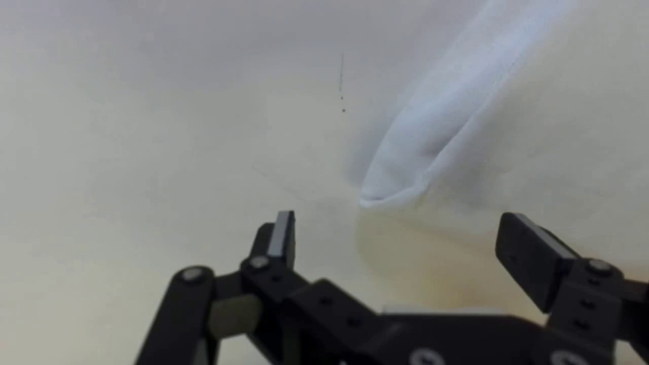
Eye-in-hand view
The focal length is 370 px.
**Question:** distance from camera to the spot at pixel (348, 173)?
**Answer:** Estimated at 211 mm.

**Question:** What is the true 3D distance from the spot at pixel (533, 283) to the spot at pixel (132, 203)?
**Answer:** approx 203 mm

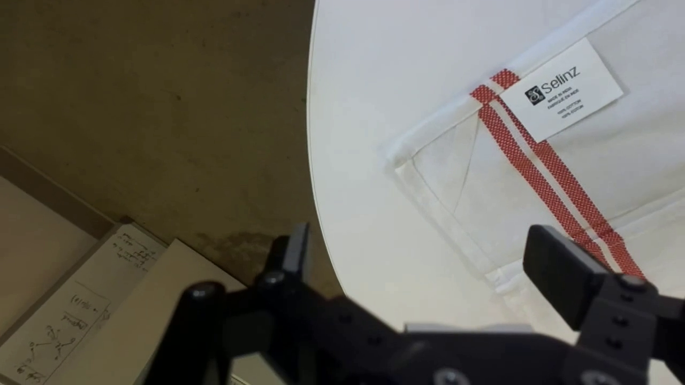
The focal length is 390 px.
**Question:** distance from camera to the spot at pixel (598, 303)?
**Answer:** Estimated at 99 mm.

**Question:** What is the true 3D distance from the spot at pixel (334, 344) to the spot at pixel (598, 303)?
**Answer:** approx 67 mm

